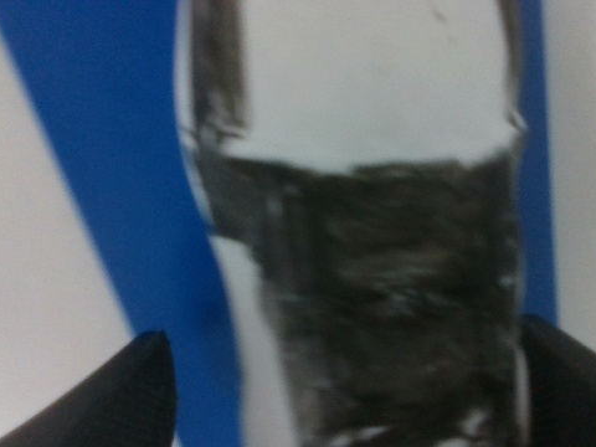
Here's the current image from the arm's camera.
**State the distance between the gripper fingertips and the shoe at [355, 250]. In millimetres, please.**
41 millimetres

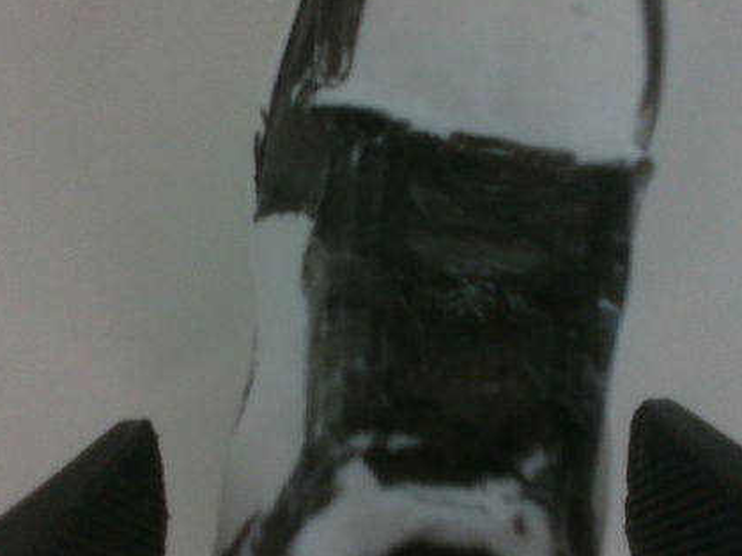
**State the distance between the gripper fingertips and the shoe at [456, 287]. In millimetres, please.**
45 millimetres

